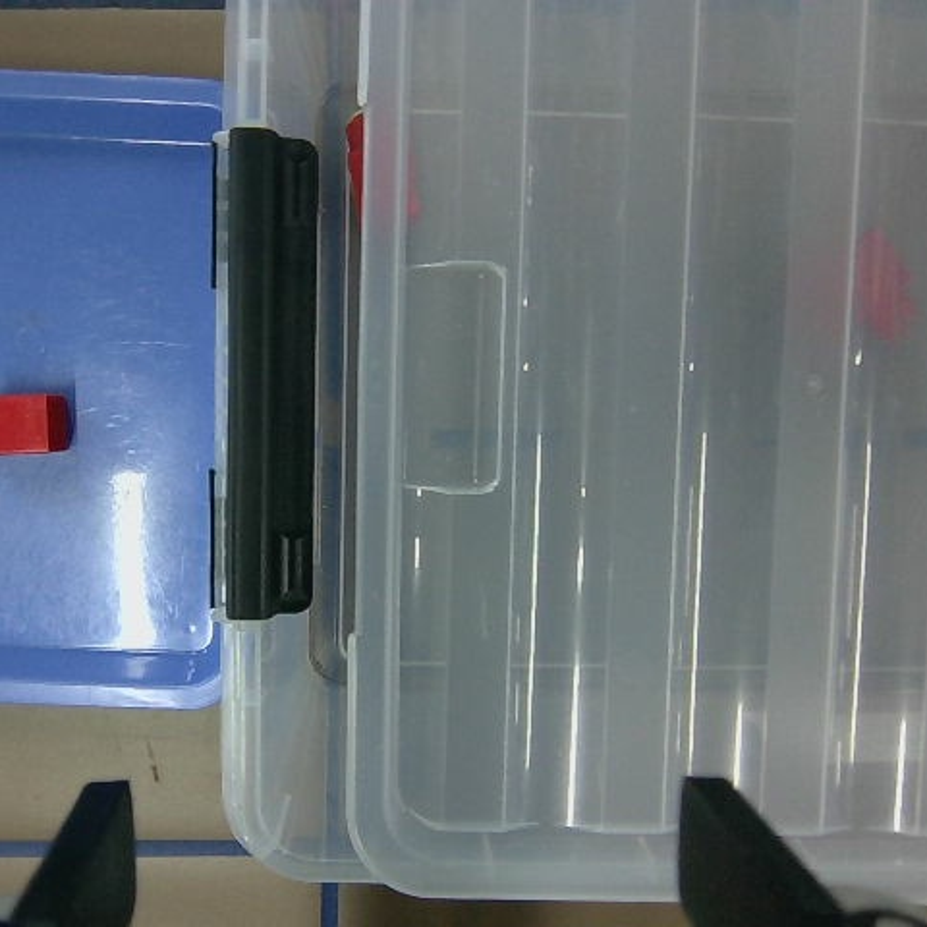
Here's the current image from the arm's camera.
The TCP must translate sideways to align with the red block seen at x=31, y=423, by 17.5 centimetres left.
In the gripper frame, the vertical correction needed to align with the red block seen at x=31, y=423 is 4.7 centimetres up.
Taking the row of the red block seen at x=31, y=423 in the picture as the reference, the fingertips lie below it.
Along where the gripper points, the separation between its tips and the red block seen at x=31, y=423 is 31.3 centimetres.
